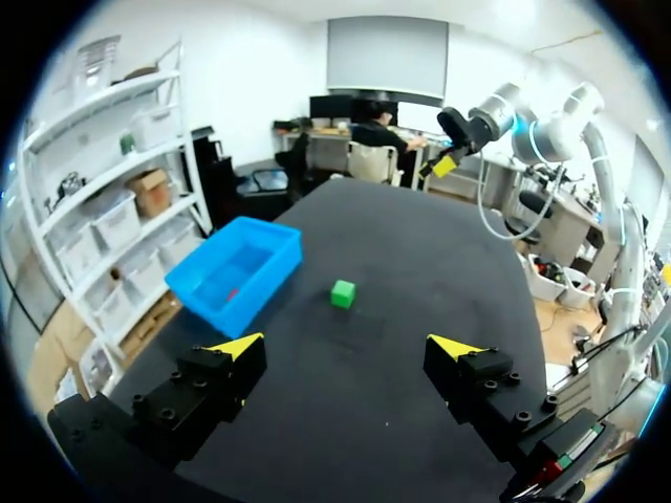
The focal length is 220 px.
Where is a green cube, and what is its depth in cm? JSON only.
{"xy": [343, 292], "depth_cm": 34.9}
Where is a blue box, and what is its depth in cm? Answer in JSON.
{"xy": [232, 275], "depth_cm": 40.6}
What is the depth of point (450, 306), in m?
0.365
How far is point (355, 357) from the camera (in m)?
0.289
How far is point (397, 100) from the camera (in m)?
2.595
